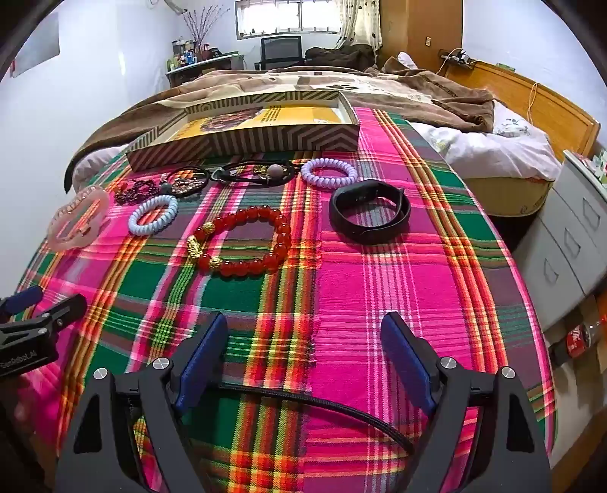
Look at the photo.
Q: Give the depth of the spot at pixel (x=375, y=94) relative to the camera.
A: Looks like 70.6 cm.
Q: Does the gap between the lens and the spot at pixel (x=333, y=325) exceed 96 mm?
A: Yes
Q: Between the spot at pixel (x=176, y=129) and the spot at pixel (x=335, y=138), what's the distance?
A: The distance is about 33.4 cm.
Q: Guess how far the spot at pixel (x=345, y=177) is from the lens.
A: Looks like 21.7 cm.
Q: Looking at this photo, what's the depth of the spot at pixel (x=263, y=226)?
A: I'd say 17.3 cm.
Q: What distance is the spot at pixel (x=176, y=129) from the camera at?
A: Somewhere near 36.8 cm.
